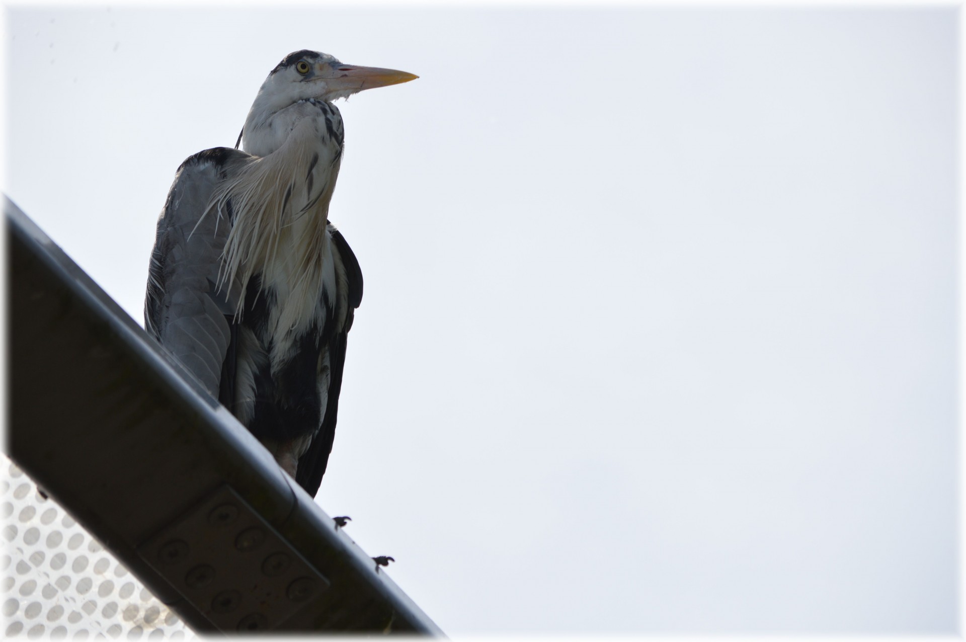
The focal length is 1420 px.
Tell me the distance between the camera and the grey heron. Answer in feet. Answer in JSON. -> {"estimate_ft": 6.1}
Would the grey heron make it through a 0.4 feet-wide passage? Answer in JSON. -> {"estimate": false}
